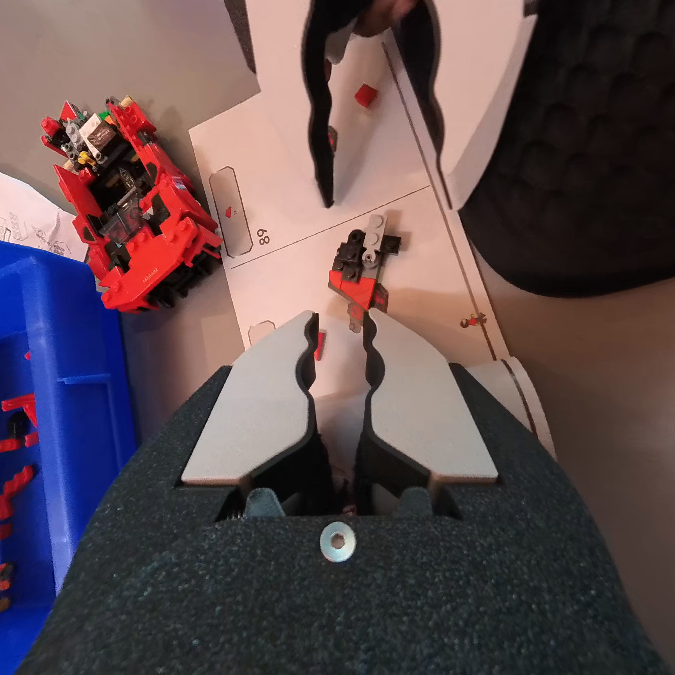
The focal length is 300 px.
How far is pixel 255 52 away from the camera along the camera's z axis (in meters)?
0.108

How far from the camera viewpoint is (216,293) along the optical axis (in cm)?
17.5

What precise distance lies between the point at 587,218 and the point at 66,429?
0.234m

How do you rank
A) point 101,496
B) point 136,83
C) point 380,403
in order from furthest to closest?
point 136,83, point 101,496, point 380,403

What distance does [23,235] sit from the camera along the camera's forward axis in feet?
0.693

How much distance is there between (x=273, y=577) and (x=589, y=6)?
0.681 feet

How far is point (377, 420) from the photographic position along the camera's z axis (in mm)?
76

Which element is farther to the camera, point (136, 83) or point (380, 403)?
point (136, 83)

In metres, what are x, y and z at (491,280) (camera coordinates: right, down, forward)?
(0.071, -0.026, 0.136)

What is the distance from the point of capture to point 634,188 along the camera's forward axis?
0.108 metres

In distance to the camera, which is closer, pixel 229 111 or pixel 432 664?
pixel 432 664

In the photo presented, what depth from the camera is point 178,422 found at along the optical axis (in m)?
0.077

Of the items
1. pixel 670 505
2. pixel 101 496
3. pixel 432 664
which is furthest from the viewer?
pixel 101 496

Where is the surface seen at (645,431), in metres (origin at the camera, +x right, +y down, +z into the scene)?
(0.123, 0.038, 0.119)

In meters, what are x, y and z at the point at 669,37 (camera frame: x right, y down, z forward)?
(0.120, -0.109, 0.106)

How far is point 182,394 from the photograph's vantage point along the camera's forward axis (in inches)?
7.04

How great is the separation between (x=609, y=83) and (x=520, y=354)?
108mm

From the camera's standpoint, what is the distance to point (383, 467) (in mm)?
72

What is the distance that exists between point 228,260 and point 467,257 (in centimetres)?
12.9

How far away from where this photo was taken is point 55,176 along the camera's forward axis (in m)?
0.214

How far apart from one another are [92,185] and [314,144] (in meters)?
0.169

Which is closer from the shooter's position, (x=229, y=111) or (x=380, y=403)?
(x=380, y=403)
